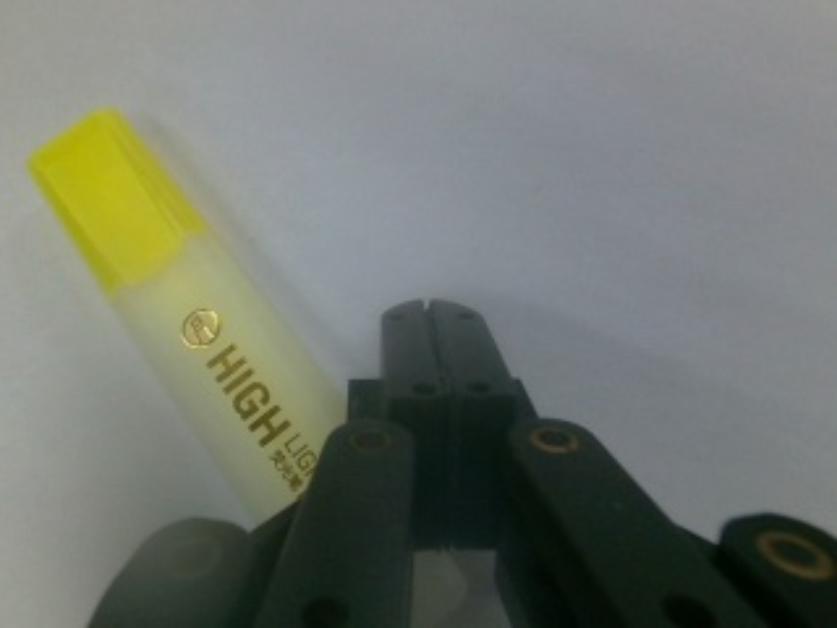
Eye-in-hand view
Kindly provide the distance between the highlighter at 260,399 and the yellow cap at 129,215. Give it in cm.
4.5 centimeters

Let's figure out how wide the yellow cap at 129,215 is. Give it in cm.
2.2 centimeters

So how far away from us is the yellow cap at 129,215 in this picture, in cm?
11.4 centimeters

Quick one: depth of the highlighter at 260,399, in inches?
4.4 inches

